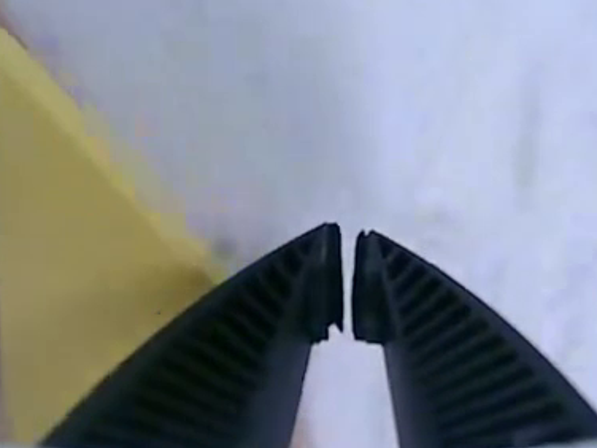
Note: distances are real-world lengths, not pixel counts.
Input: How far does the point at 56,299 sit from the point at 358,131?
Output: Around 67 millimetres
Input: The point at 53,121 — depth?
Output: Around 139 millimetres
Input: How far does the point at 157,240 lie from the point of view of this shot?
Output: Around 141 millimetres
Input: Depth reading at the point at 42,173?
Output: Around 141 millimetres
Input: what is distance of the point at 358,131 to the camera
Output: Around 146 millimetres
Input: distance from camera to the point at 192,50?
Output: Around 146 millimetres
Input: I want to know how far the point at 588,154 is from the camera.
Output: Around 142 millimetres
